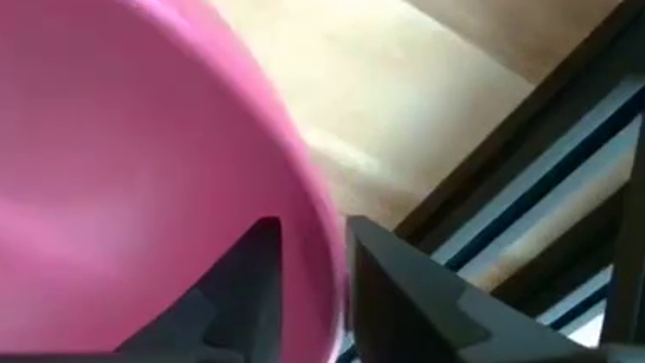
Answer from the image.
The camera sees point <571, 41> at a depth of 0.156 meters.
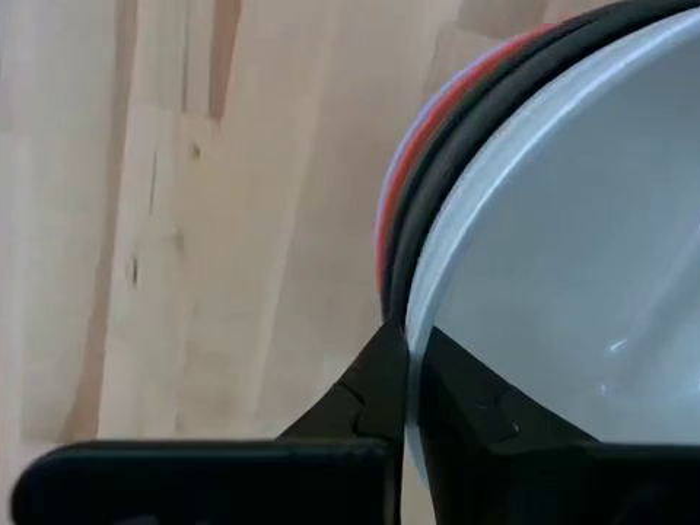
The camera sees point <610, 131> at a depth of 0.104 meters.
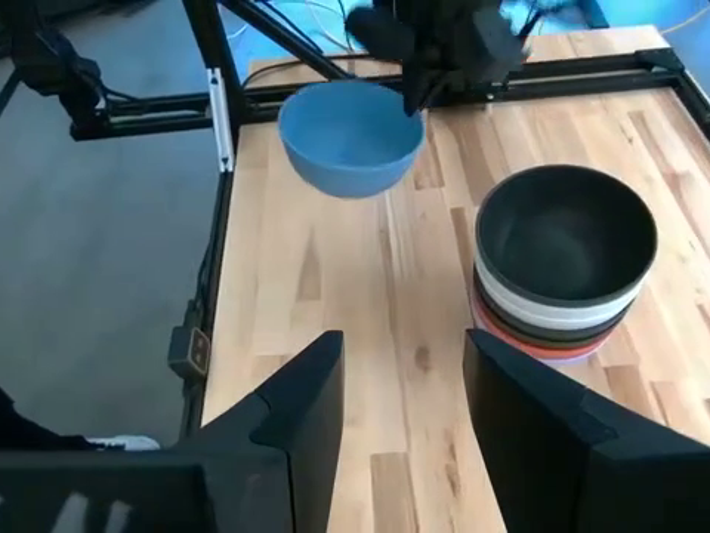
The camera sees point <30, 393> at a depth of 1.588 meters.
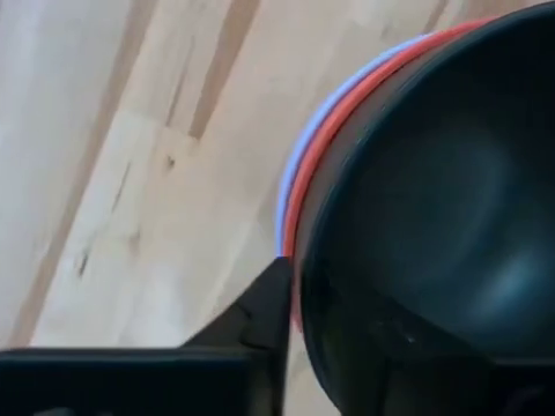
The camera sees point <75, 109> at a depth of 0.182 meters.
